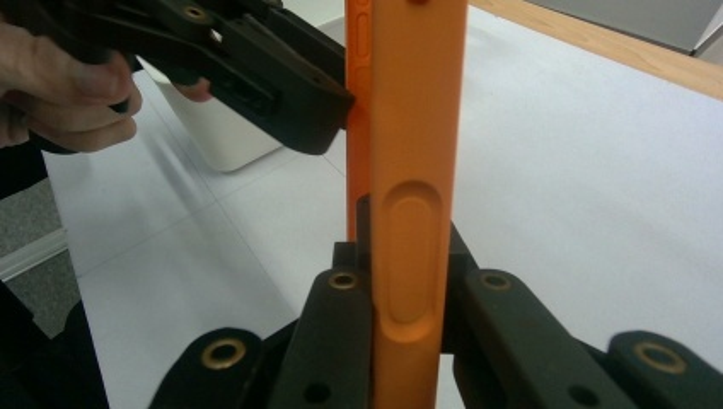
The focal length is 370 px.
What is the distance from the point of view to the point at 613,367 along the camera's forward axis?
55 millimetres

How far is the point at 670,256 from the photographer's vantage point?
0.232m

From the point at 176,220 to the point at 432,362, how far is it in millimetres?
264

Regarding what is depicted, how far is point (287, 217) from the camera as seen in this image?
0.905ft

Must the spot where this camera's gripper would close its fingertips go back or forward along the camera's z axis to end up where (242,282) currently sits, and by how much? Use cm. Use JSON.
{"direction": "forward", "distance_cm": 13.2}

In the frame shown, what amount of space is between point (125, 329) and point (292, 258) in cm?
11.2

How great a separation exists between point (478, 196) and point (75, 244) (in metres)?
0.301

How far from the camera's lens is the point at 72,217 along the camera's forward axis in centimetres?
29.0

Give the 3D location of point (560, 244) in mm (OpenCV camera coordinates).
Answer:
(132, 26, 243)

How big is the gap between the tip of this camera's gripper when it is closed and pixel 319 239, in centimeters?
15.4

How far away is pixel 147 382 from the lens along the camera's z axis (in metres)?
0.209

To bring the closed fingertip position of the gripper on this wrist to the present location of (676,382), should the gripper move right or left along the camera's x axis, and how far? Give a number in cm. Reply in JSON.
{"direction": "right", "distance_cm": 3.3}

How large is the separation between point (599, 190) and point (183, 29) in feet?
0.925

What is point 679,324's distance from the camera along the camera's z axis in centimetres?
20.5

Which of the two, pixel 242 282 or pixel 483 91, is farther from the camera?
pixel 483 91

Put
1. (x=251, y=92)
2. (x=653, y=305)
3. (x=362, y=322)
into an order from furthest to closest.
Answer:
(x=653, y=305) → (x=251, y=92) → (x=362, y=322)

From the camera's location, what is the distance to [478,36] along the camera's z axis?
418 mm

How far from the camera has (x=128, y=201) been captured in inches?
11.72

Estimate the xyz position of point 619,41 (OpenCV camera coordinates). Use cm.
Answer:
(30.3, -19.1, 42.7)

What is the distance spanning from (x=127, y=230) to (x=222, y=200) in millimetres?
74

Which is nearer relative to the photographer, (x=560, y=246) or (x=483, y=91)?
(x=560, y=246)

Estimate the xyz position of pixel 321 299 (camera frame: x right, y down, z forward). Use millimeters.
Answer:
(-7, 17, 67)

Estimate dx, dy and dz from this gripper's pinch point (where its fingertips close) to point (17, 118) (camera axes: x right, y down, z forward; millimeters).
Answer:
(-147, -43, 36)

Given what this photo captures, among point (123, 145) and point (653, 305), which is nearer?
point (653, 305)

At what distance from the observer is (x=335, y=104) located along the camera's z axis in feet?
0.371

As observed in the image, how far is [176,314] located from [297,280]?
79 millimetres

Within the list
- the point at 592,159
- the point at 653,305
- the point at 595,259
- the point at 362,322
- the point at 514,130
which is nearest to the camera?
the point at 362,322
